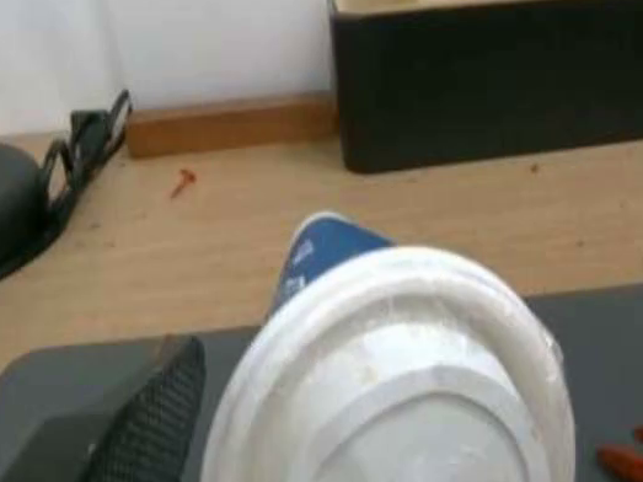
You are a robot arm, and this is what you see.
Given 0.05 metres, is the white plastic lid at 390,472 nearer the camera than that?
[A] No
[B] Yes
[A] No
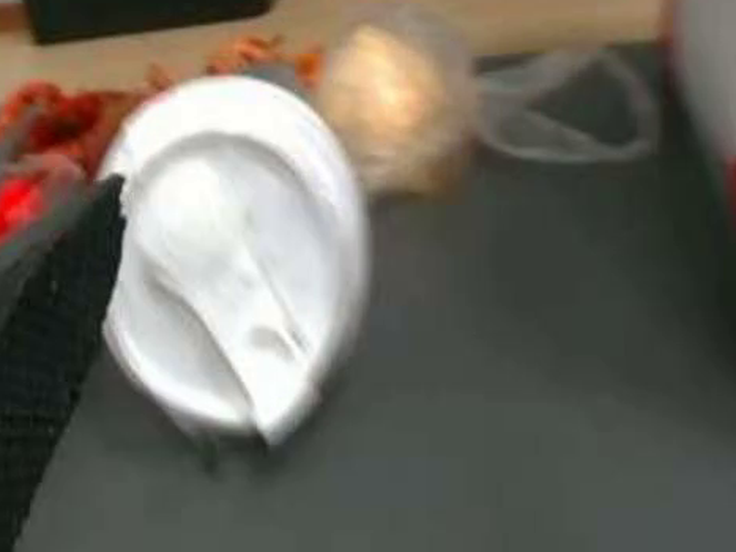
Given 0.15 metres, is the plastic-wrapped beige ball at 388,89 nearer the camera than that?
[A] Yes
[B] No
[B] No
